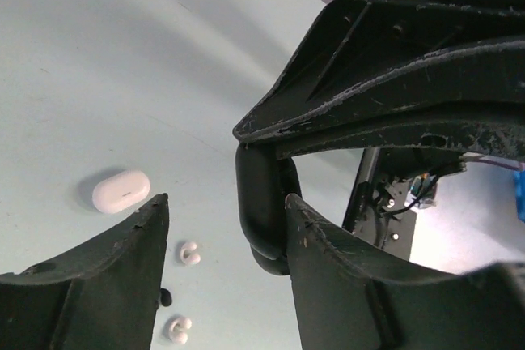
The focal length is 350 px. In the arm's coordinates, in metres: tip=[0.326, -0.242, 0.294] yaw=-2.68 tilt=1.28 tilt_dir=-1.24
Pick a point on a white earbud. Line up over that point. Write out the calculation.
White earbud: at (191, 258)
Spot straight below the gripper: (128, 261)
Offset right in the image ≈ 0.073 m
Offset up in the image ≈ 0.006 m
Image right, in the arm's axes = (cos(yaw), sin(yaw)) = (cos(-2.68), sin(-2.68)) = (-0.895, -0.445)
Image up, in the arm's axes = (-sin(yaw), cos(yaw)) = (0.445, -0.895)
Move = offset right × image right + offset up × image up = 0.073 × (-0.895, -0.445) + 0.006 × (0.445, -0.895) = (-0.063, -0.038) m
New position = tip + move = (0.326, -0.242) + (-0.063, -0.038) = (0.263, -0.280) m
Length of the move = √((-0.063)² + (-0.038)²) = 0.074 m
Lined up before moving (within 0.02 m)? 0.074 ≥ 0.02, so no
